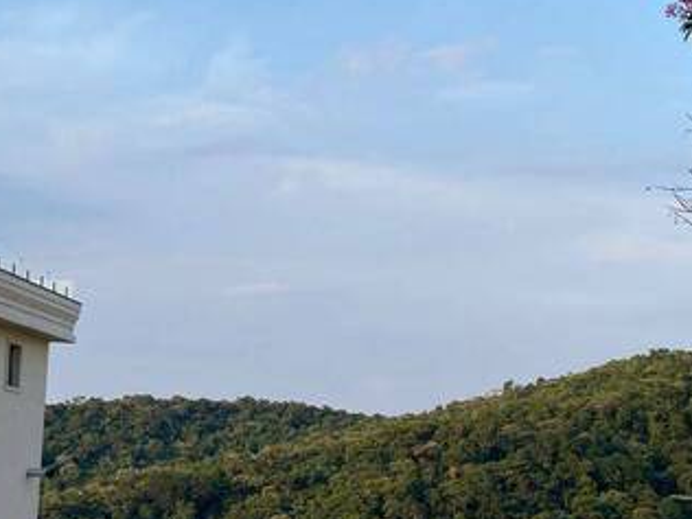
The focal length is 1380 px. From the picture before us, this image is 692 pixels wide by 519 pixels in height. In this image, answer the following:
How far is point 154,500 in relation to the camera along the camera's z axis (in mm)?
57753

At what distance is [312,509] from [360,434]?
10.7 m

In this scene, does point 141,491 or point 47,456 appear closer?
point 141,491

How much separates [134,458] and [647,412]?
97.5 feet

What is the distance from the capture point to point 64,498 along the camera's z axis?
5787 cm

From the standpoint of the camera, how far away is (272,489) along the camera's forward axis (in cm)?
5947

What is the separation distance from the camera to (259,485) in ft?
198

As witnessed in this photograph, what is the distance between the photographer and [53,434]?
75247 mm

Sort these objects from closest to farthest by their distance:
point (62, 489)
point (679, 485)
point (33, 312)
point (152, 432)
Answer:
point (33, 312) < point (679, 485) < point (62, 489) < point (152, 432)

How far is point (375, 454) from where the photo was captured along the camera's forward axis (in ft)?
203

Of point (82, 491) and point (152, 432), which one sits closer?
point (82, 491)

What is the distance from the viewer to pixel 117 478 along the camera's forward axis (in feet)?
199

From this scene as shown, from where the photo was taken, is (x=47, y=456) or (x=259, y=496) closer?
(x=259, y=496)

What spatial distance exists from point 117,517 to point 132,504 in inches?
42.4

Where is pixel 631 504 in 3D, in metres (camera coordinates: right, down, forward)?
(10.82, 9.33, 52.91)

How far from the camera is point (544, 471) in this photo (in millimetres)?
55435

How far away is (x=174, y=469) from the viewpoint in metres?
60.6

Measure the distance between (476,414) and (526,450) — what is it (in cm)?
661

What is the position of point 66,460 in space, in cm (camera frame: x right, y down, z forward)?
(-1450, 1047, 7057)

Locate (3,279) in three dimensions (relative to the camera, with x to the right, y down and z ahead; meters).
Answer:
(-5.60, 0.32, 22.24)

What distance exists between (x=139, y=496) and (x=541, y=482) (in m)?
16.8

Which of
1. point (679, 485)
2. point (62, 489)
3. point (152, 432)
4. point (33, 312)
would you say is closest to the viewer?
point (33, 312)

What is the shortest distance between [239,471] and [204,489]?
11.1ft
